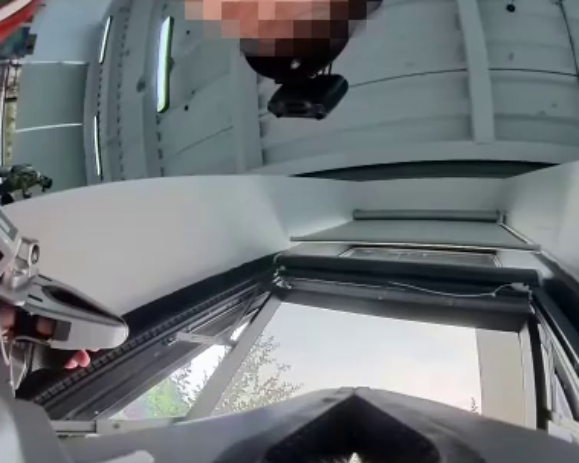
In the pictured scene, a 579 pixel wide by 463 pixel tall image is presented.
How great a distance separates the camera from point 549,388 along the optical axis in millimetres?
164

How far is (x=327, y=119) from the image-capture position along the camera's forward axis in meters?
1.681

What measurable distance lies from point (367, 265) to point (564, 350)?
44.1 cm

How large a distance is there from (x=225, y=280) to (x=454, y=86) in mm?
1602

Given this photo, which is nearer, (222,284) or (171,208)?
(171,208)

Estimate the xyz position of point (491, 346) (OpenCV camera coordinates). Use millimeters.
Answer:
(413, 231, 328)

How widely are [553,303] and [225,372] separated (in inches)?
28.58

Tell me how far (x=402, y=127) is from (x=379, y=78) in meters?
0.383

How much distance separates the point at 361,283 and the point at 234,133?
1.950 meters

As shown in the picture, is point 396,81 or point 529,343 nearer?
point 529,343

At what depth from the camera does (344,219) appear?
1161 mm

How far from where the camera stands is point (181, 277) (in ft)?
1.669

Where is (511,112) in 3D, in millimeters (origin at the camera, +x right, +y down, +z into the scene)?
(1181, -762, 912)

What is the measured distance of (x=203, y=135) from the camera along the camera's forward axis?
2.619 metres

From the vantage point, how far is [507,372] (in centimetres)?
26.7

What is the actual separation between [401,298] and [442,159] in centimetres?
96.7

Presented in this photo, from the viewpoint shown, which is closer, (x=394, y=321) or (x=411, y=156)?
(x=394, y=321)

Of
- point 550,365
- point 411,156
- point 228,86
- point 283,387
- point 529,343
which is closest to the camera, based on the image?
point 550,365

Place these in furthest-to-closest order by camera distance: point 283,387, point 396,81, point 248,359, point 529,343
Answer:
point 396,81, point 248,359, point 283,387, point 529,343

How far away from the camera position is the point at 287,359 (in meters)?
0.511

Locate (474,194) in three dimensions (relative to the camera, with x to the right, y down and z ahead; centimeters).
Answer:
(85.6, -21.3, 89.5)

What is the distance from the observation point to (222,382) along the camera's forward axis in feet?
1.647

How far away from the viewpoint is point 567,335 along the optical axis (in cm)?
15.2
